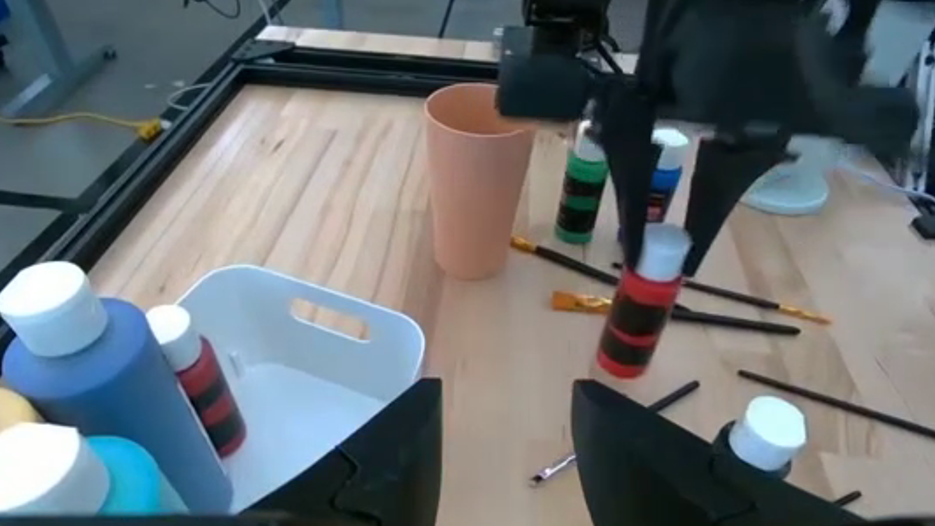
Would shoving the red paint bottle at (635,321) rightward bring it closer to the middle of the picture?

No.

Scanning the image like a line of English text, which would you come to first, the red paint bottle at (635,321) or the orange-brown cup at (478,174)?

The orange-brown cup.

